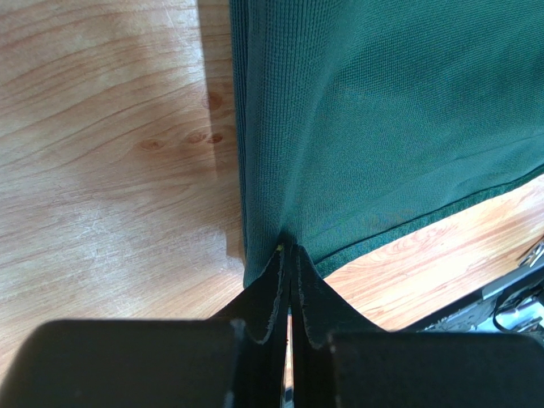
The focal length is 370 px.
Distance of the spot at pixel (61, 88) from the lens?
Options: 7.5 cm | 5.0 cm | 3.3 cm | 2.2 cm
7.5 cm
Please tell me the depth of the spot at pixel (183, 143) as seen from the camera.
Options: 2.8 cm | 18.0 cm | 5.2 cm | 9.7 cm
9.7 cm
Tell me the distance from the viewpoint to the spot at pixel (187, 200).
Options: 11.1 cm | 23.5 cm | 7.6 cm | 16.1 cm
11.1 cm
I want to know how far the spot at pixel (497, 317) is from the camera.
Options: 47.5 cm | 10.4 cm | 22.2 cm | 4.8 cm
47.5 cm
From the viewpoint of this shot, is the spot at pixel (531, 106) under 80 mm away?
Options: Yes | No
No
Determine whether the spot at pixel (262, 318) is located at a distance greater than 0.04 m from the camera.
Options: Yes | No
Yes
